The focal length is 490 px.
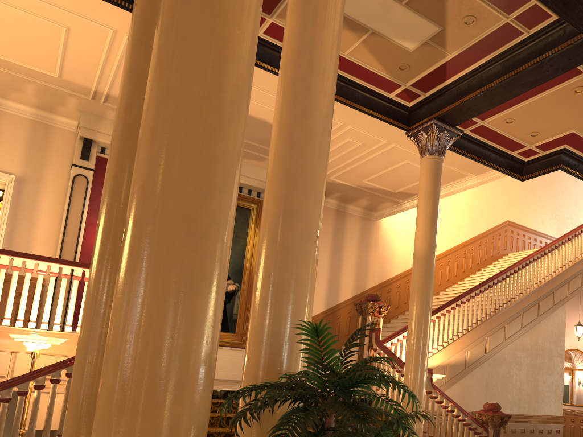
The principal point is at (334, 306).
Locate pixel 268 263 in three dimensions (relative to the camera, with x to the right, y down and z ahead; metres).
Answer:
(-0.34, -0.23, 2.69)

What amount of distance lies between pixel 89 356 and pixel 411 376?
5750mm

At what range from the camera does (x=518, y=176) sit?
31.5 ft

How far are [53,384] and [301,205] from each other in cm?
363

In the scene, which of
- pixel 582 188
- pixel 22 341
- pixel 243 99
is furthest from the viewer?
pixel 582 188

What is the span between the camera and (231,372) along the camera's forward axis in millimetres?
10911

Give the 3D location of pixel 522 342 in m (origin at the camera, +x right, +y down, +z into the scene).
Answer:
(4.25, 0.80, 10.89)

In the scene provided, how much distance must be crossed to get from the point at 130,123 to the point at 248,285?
897cm

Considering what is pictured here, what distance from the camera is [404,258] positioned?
14162 mm

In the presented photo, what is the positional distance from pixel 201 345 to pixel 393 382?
25.5 inches

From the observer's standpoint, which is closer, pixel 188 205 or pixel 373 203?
pixel 188 205

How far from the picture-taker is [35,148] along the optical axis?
368 inches

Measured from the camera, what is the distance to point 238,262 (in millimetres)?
11154

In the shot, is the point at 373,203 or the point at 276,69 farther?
the point at 373,203

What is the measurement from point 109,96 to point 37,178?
2.19 metres

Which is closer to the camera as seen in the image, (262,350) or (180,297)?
(180,297)

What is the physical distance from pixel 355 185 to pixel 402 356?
4.77 m

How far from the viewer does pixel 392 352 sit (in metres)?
8.06

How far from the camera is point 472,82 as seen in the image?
6.98 meters

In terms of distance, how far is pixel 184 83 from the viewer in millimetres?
1574

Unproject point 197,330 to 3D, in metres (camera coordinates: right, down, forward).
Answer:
(-0.41, 0.08, 1.53)

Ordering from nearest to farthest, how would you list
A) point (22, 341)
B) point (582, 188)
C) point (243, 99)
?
1. point (243, 99)
2. point (22, 341)
3. point (582, 188)

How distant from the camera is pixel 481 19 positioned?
5.91 meters
